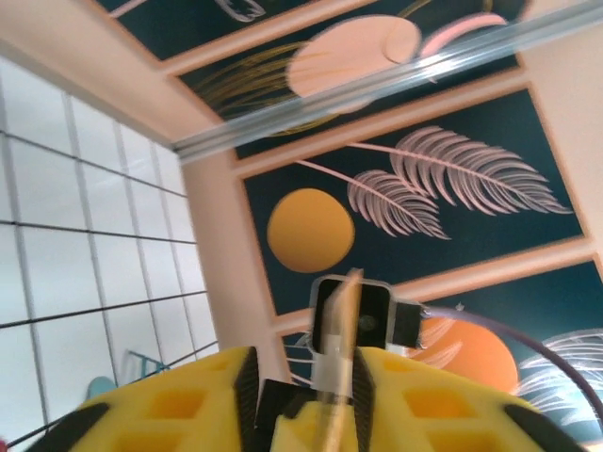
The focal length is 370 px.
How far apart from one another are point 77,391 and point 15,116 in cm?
30.9

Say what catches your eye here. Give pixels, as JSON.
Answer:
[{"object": "card", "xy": [337, 330]}]

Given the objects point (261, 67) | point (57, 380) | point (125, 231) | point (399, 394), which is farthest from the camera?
point (261, 67)

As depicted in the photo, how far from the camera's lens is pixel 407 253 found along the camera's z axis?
74.6 cm

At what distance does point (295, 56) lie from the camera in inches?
25.00

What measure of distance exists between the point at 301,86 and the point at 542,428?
754 mm

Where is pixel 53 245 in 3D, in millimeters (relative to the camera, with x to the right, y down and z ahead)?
(-276, 19, 413)

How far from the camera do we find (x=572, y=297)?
2.231 feet

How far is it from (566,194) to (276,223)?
0.568 metres

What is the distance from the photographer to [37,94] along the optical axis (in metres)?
0.451

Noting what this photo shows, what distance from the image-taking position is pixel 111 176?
549 mm

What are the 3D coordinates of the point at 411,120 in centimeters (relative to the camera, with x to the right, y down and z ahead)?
(23.0, -22.4, 76.8)

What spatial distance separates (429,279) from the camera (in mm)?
733

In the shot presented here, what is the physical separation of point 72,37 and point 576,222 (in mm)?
866

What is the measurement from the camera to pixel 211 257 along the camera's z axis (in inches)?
32.17

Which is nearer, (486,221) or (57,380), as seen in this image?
(57,380)

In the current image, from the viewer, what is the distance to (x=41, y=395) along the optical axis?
0.351m

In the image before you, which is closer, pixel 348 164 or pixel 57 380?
pixel 57 380
